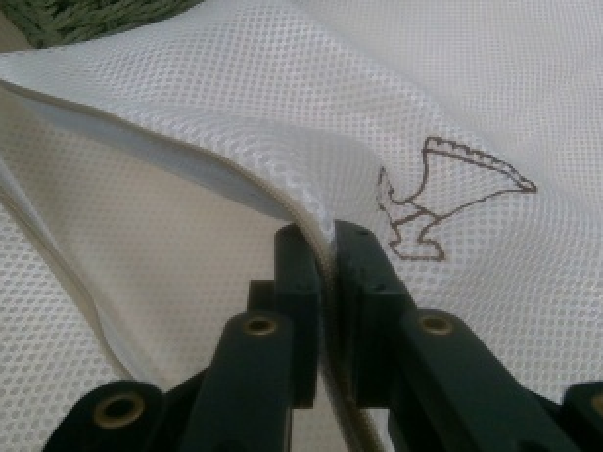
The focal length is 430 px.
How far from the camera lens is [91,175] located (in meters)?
0.185

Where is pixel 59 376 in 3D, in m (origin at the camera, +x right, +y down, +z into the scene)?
(-0.082, 0.051, 0.140)

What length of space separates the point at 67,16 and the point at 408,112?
18.0 cm

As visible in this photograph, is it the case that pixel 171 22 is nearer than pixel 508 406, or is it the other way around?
pixel 508 406

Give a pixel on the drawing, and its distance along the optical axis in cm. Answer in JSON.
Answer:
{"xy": [443, 198], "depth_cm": 21.7}

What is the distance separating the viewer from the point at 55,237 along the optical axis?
0.593ft

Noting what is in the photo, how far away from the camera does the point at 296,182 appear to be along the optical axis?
10.4 centimetres

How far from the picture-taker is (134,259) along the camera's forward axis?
185 mm

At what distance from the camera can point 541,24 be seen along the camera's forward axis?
30.8cm

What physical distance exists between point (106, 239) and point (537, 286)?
0.650ft

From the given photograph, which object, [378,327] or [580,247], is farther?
[580,247]

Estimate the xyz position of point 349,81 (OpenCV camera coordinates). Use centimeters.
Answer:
(2.4, -7.4, 22.0)

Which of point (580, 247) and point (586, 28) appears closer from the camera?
point (580, 247)

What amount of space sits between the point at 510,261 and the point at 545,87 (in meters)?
0.142

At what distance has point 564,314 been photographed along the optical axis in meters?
0.198

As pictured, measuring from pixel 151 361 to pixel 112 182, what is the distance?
0.264 feet

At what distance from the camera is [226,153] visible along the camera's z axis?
4.27 inches

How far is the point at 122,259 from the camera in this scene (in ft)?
0.603
